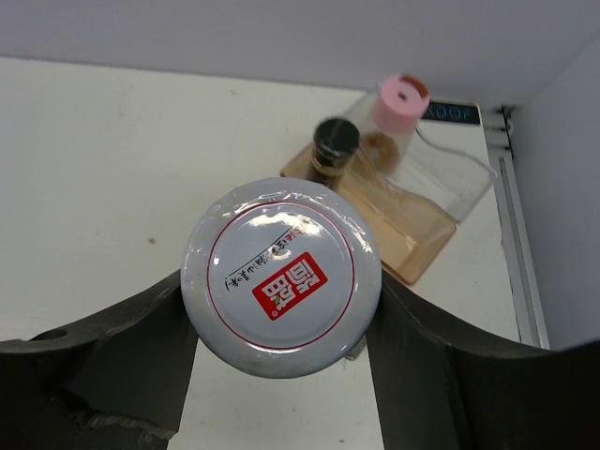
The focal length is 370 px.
Q1. If you stretched a string from the point at (204,207) straight to the point at (305,205), how long would it be? No need to be exact.
A1. 12 inches.

Q2. If you stretched a string from the point at (306,83) straight to the point at (377,342), how long would it be? No need to be exact.
A2. 16 inches.

Q3. If you stretched a string from the point at (112,300) straight to the point at (294,253), how long would it be? No need to be exact.
A3. 12 inches.

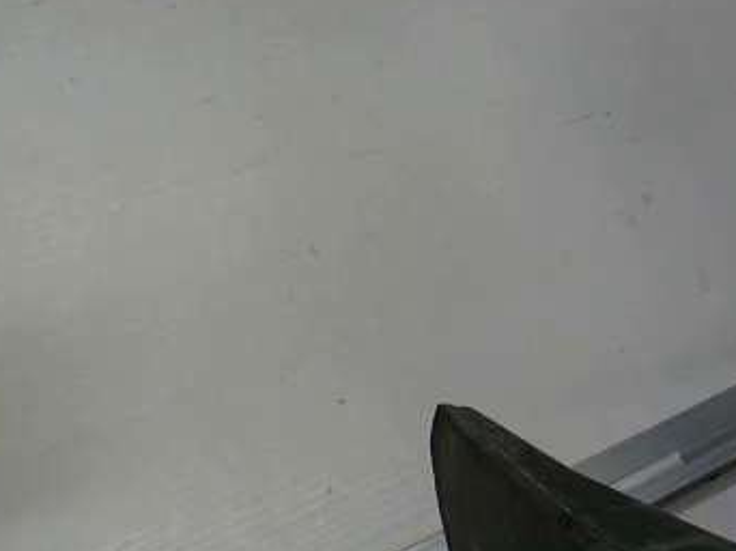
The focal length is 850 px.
Q4. If you stretched a string from the point at (280,95) straight to the point at (149,259), how long would it be? No need to be exact.
A4. 4 inches.

Q5. If you stretched a string from the point at (379,212) straight to the point at (640,459), how long would it be? No need to be exact.
A5. 7 inches.

Q6. If you stretched a string from the point at (392,24) straight to the point at (670,24), how long would it be? No need to be exact.
A6. 7 inches.

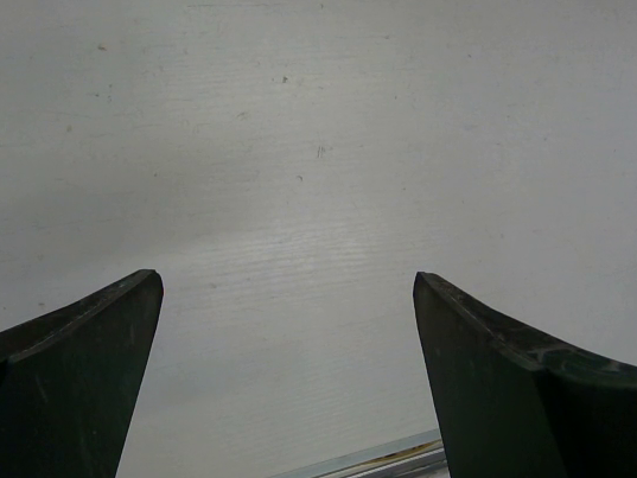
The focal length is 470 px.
Q7. If you stretched a string from the point at (610,217) straight to the point at (265,135), how long would it be? No need to be exact.
A7. 11 inches.

Q8. If you stretched a string from the point at (604,294) straight to the point at (593,113), how long would it be? No need to be exact.
A8. 5 inches.

Q9. If you stretched a string from the point at (74,247) straight to the point at (298,150), how long would it be? No need to be exact.
A9. 5 inches.

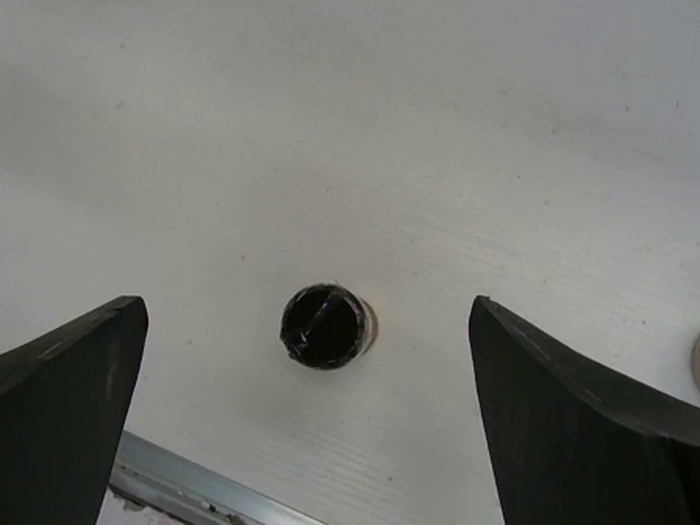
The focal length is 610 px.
Q10. If you stretched a string from the point at (39,474) straight to the point at (442,61), how long would it be? No need to be exact.
A10. 15 inches.

Q11. If you stretched a string from the point at (663,278) straight to the point at (628,132), how long would it be? No need to be exact.
A11. 4 inches.

Q12. If you stretched a string from the point at (461,375) straight to the point at (66,436), how long would it be? No need to be exact.
A12. 12 inches.

